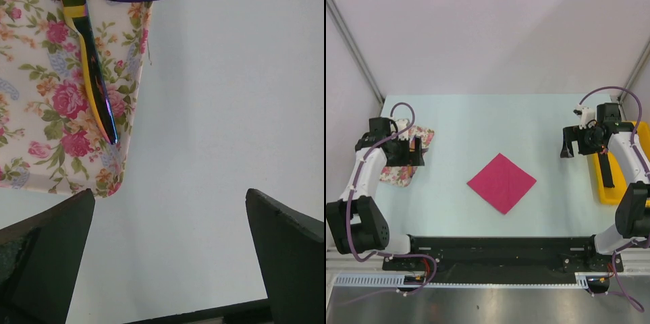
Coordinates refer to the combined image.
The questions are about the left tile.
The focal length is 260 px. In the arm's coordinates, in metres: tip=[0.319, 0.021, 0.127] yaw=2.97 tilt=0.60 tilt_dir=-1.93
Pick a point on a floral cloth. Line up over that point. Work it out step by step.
Floral cloth: pixel (14, 108)
Spot straight below the gripper: (155, 147)
Offset right in the picture ≈ -0.123 m
Offset up in the picture ≈ 0.042 m
Picture right, in the arm's axes = (cos(yaw), sin(yaw)) = (cos(2.97), sin(2.97)) = (-0.985, 0.171)
Picture up, in the arm's axes = (-sin(yaw), cos(yaw)) = (-0.171, -0.985)
Move = offset right × picture right + offset up × picture up = -0.123 × (-0.985, 0.171) + 0.042 × (-0.171, -0.985) = (0.114, -0.062) m
Target = tip + move = (0.319, 0.021) + (0.114, -0.062) = (0.433, -0.041) m
Distance to move = √(0.114² + (-0.062)²) = 0.130 m
Already lined up (within 0.02 m)? 0.130 ≥ 0.02, so no
